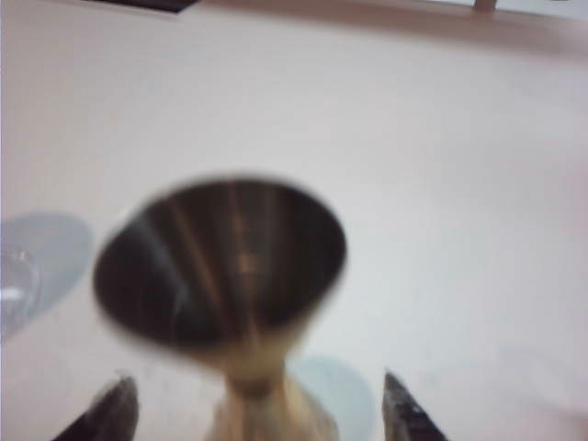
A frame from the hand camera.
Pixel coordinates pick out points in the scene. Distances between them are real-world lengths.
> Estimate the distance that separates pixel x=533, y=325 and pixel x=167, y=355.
roughly 0.169 meters
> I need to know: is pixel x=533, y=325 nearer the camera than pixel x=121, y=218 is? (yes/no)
yes
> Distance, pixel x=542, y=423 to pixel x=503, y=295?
roughly 0.061 meters
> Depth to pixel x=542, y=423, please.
roughly 0.166 meters
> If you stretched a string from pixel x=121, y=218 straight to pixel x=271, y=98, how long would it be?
roughly 0.162 meters
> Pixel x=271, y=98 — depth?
roughly 0.347 meters
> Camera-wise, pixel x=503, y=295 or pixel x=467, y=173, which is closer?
pixel x=503, y=295
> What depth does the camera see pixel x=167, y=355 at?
roughly 0.188 meters
